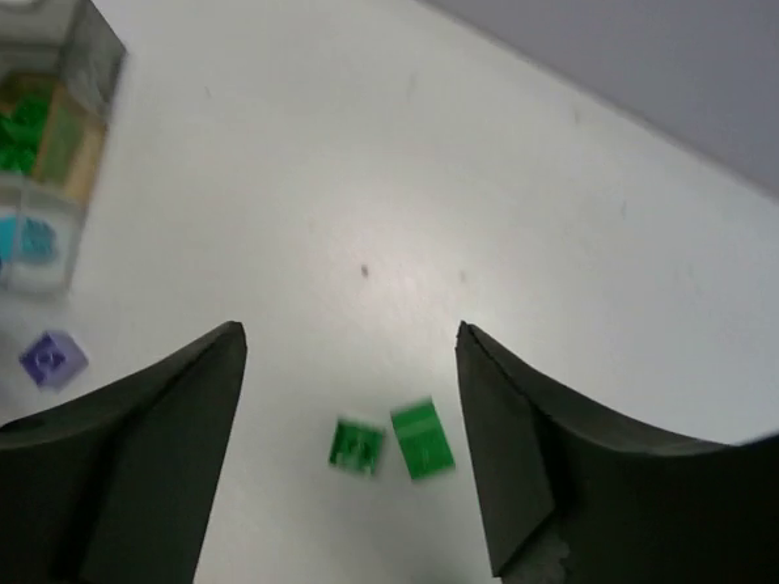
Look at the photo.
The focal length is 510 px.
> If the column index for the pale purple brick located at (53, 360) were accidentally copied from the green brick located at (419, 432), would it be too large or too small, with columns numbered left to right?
too large
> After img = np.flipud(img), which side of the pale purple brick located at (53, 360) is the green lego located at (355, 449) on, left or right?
right
